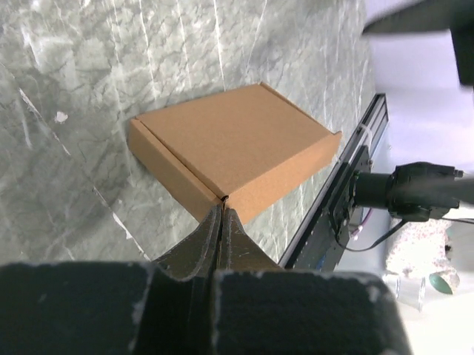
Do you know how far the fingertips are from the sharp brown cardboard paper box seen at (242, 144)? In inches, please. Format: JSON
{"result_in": 2.1}

